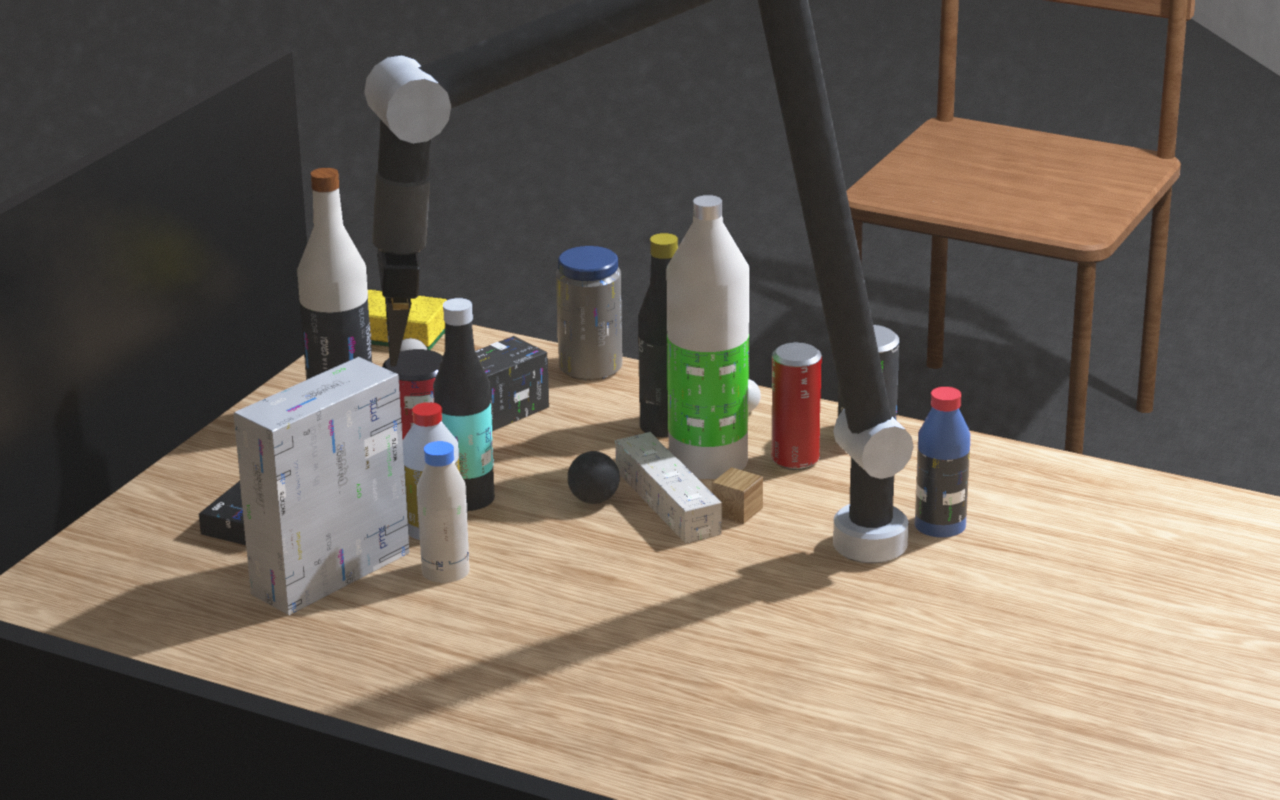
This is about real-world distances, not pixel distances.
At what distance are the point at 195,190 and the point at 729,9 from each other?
338.4 centimetres

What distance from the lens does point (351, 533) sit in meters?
2.654

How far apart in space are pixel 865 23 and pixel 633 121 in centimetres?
82.3

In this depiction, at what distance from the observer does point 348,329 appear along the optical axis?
2.918m

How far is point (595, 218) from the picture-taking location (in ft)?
16.978

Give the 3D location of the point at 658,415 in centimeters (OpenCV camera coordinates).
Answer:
(2.1, 1.7, 293.7)

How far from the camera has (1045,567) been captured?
268.6 cm

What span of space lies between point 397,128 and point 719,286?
58.0cm

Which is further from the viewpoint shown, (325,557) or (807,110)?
(325,557)

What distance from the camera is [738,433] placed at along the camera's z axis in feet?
9.356

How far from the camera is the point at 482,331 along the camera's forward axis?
3.199 metres

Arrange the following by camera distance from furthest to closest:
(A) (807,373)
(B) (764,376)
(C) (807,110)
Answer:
(B) (764,376)
(A) (807,373)
(C) (807,110)

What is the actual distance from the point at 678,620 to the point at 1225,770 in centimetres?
55.8

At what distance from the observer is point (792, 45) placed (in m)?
2.413

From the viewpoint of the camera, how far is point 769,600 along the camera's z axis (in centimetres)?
263.7

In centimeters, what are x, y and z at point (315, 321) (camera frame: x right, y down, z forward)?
(-36.1, -8.7, 291.3)

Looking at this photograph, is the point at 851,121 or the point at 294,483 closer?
the point at 294,483
